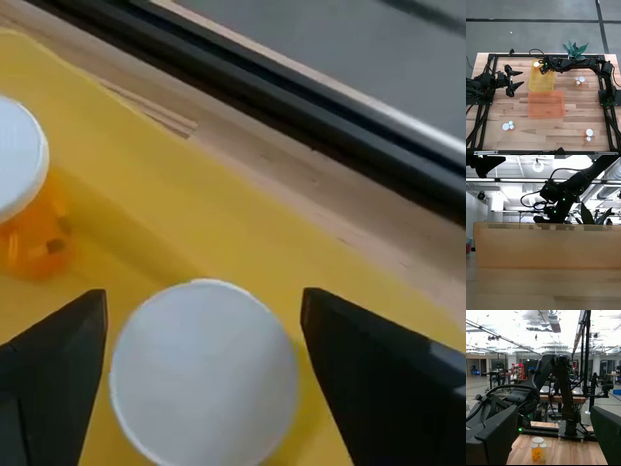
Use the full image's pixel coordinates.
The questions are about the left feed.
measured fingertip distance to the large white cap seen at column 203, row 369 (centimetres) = 2.1
